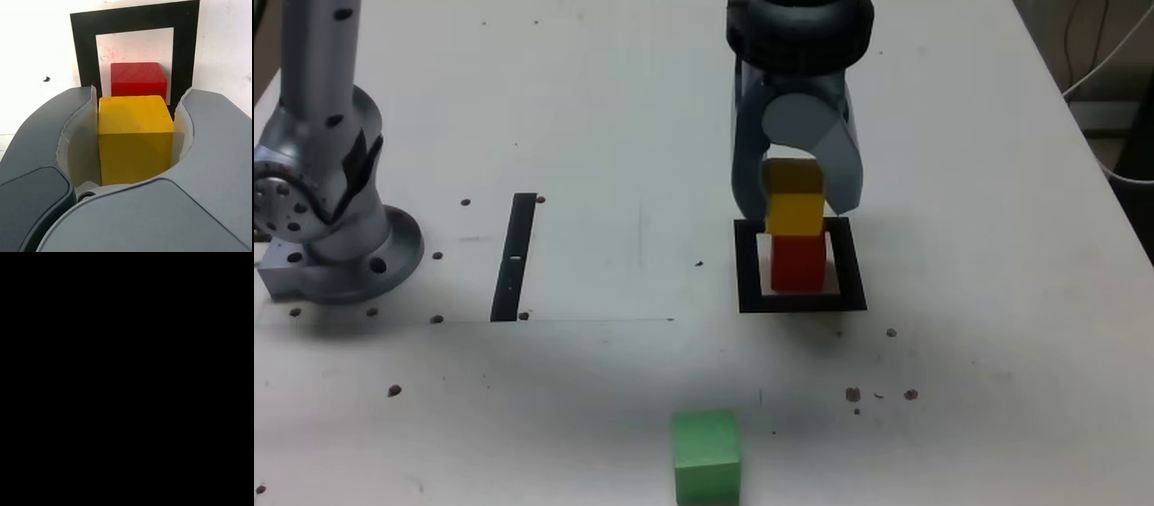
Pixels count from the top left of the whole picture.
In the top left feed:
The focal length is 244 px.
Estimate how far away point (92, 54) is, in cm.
20.4
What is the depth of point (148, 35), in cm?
19.3
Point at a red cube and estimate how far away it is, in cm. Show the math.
Pixel: (138, 79)
Edges: (111, 81), (167, 81)
Size in pixels = 167 - 111 = 56 px
True size ≈ 4.0 cm
Depth = focal length * true size / size in pixels = 244 * 4.0 / 56 = 17.4 cm
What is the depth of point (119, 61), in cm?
20.6
